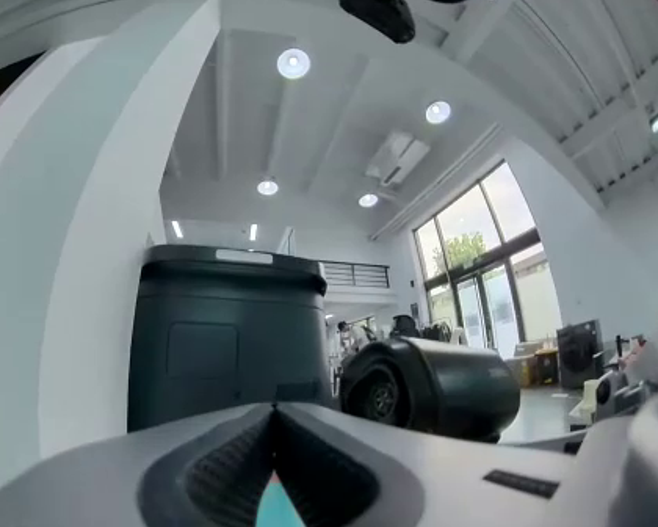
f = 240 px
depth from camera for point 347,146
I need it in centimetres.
524.4 centimetres

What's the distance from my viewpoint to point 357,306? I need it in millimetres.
6778 millimetres

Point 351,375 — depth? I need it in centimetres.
14.1 centimetres

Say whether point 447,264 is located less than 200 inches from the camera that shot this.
No

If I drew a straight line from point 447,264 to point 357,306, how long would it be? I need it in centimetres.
262.6 centimetres

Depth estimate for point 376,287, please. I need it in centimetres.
696.4 centimetres

